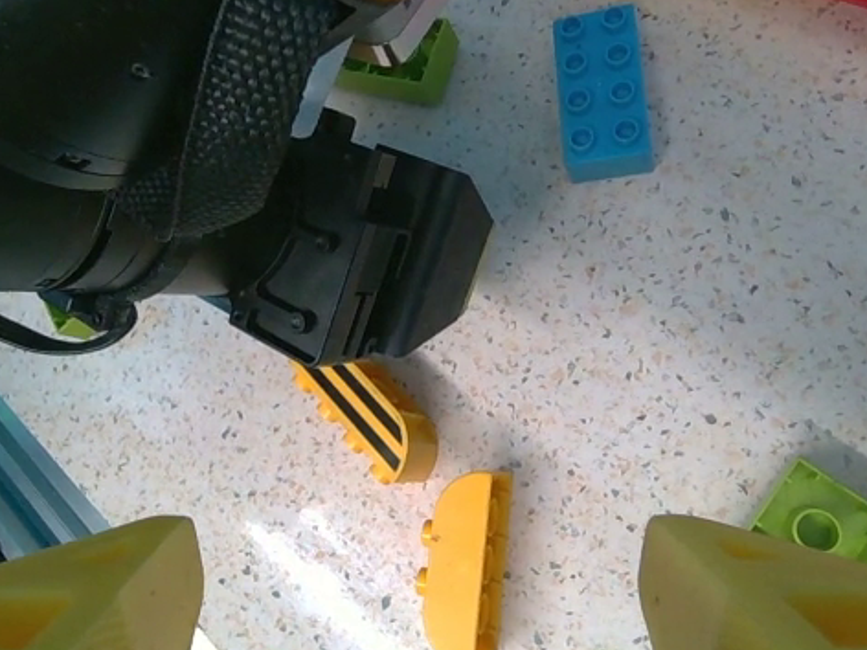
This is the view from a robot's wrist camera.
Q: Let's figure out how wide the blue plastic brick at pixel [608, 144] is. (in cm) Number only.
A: 3.1
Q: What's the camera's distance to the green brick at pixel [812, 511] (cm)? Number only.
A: 21.2
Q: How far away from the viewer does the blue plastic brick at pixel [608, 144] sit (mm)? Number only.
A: 265
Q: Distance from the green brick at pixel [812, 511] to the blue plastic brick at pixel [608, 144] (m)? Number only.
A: 0.138
